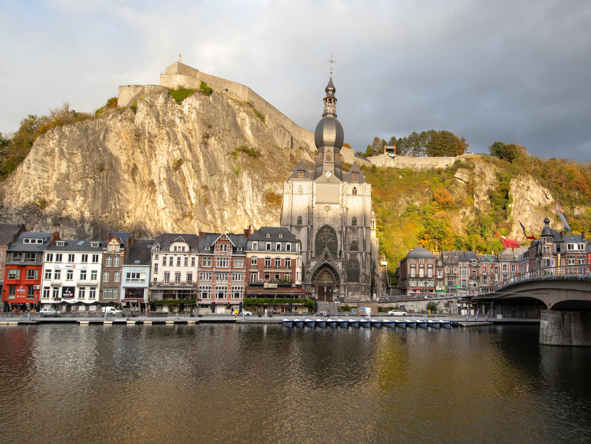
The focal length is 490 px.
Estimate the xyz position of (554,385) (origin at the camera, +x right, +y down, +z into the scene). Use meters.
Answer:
(12.41, 7.79, 23.17)

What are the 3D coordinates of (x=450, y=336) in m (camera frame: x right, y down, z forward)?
(13.19, 9.73, 41.46)

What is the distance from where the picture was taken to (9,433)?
16.0 metres

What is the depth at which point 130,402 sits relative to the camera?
63.8 ft

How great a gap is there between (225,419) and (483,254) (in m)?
68.8

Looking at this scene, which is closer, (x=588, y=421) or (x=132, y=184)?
(x=588, y=421)

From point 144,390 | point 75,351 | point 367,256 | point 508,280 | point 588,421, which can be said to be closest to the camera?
point 588,421

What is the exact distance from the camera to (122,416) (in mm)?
17817

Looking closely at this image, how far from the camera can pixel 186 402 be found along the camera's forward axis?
63.8ft

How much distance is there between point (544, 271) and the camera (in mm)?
42693

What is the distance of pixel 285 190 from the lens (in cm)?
6994

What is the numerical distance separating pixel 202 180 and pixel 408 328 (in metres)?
43.7

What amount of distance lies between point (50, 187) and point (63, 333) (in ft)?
138

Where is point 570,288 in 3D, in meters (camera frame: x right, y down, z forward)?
(16.94, 4.08, 29.86)

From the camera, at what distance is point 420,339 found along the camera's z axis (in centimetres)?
3936

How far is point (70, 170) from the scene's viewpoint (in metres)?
74.8

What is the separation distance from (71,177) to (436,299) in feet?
181

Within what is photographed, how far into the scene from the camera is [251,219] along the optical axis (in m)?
78.2

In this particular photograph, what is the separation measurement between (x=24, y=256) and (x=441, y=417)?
162 feet

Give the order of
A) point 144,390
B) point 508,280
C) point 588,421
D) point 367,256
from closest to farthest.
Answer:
1. point 588,421
2. point 144,390
3. point 508,280
4. point 367,256

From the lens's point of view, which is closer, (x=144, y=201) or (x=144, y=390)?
(x=144, y=390)

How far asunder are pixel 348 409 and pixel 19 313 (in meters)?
41.6

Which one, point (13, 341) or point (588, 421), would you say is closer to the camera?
point (588, 421)
